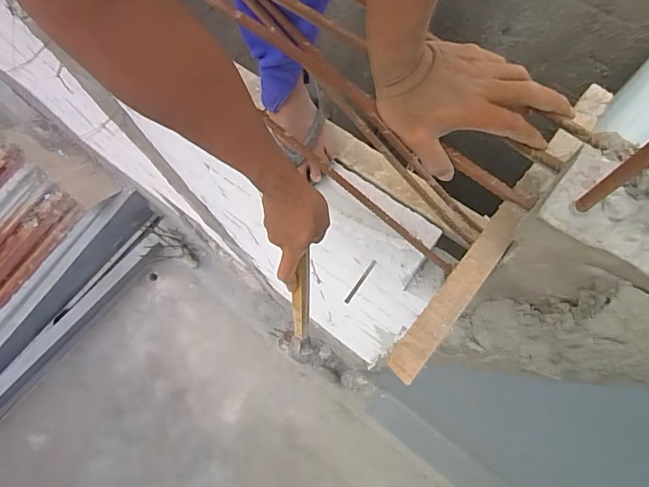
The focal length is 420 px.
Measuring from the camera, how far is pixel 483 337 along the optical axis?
0.548 meters

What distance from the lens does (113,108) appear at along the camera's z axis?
43.85 inches

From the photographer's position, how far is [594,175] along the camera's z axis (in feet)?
1.067

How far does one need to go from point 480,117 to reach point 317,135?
36.8 centimetres

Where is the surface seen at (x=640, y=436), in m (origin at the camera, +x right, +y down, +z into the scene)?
(1.236, 0.754, 1.587)

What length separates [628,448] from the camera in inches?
63.77

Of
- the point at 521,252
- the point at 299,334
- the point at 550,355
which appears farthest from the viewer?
the point at 299,334

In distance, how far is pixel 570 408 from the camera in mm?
1876

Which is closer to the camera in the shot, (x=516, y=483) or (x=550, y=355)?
(x=550, y=355)

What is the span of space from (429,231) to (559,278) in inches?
12.74

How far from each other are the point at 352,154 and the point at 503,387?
1.969 m

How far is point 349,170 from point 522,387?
1910 mm

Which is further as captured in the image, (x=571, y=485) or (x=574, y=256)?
(x=571, y=485)

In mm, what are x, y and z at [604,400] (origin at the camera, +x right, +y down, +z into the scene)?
(1211, 677, 1759)

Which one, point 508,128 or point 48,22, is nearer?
point 48,22

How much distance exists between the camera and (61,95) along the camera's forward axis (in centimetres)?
184.9

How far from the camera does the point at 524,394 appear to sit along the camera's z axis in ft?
6.871

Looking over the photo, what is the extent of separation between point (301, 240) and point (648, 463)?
1.819 metres

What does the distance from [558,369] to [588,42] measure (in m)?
1.762

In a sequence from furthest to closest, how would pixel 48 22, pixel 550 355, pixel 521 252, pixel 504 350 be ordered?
pixel 504 350 → pixel 550 355 → pixel 521 252 → pixel 48 22

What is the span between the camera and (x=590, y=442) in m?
1.759

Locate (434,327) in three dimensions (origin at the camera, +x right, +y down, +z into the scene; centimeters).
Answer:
(10.5, 7.9, 39.3)

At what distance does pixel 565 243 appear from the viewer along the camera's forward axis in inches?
12.39
